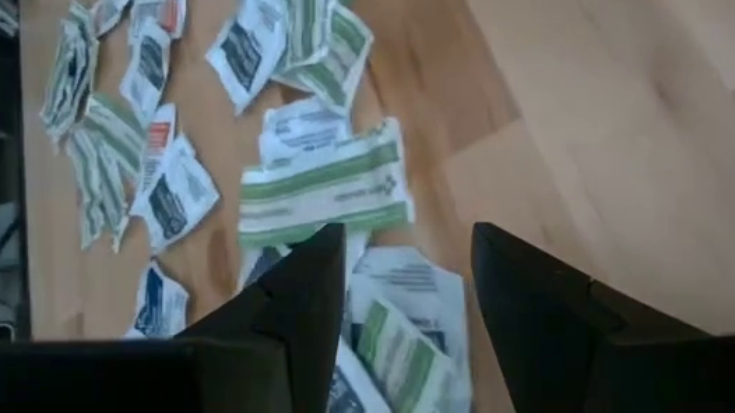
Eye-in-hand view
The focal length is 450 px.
With only the camera's flash lighting them and equally reflective surfaces, which should I tell someone will look brighter, the thin white packet at (x=162, y=296) or the green strip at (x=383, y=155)?
1) the green strip
2) the thin white packet
Answer: 1
If the green strip and the thin white packet at (x=162, y=296) exchange spots in this image, where does the thin white packet at (x=162, y=296) sit relative to the green strip, left or right?
1) right
2) left
Answer: 1
From the camera's view, which side of the thin white packet at (x=162, y=296) should I push, right or left, to slide it away from the green strip?
1) right
2) left
Answer: 1
A rope from the camera is just long enough to reach the thin white packet at (x=162, y=296). Would it reach the green strip too?
1) no
2) yes
Answer: 2
